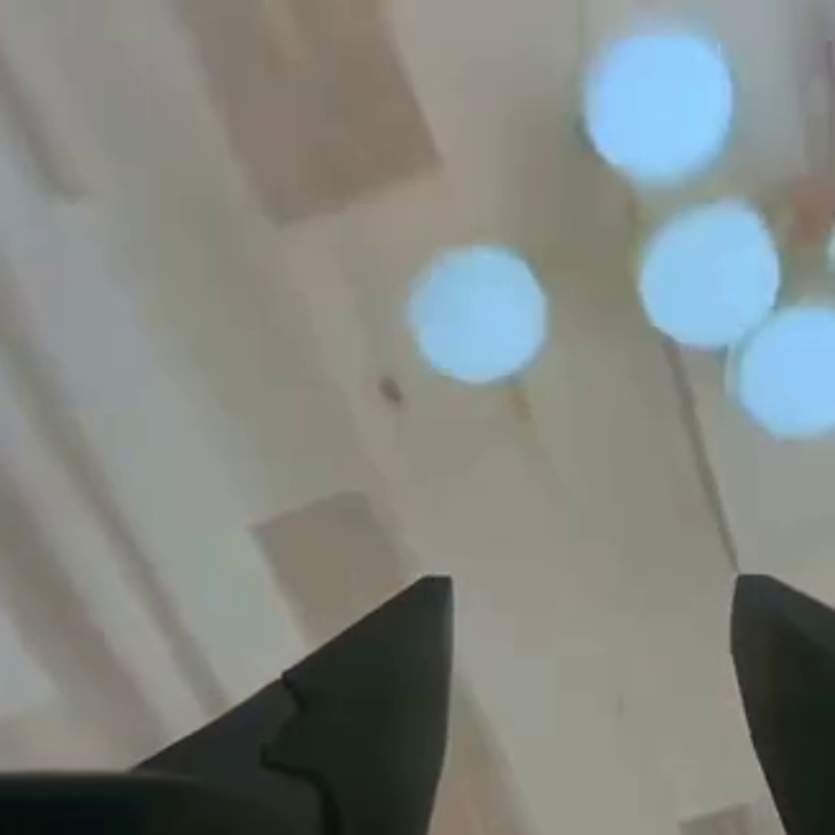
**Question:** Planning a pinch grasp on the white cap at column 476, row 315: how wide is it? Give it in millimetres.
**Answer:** ~26 mm

